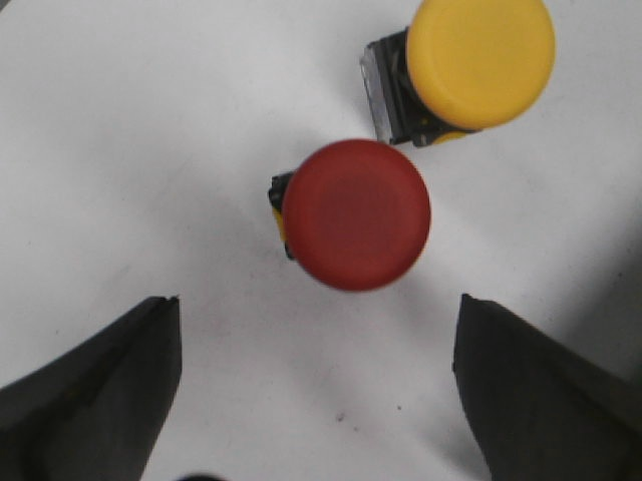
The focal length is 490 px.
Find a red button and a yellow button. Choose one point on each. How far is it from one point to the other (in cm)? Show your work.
Red button: at (355, 202), depth ≈ 12.4 cm
Yellow button: at (479, 59), depth ≈ 12.4 cm
Gap across the image ≈ 4.8 cm
Depth gap = 12.4 − 12.4 = 0.0 cm
Distance = √(gap across the image² + depth gap²) = √(4.8² + 0.0²) = 4.8 cm
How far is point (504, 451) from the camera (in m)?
0.10
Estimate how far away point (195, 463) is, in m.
0.20
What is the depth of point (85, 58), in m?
0.19
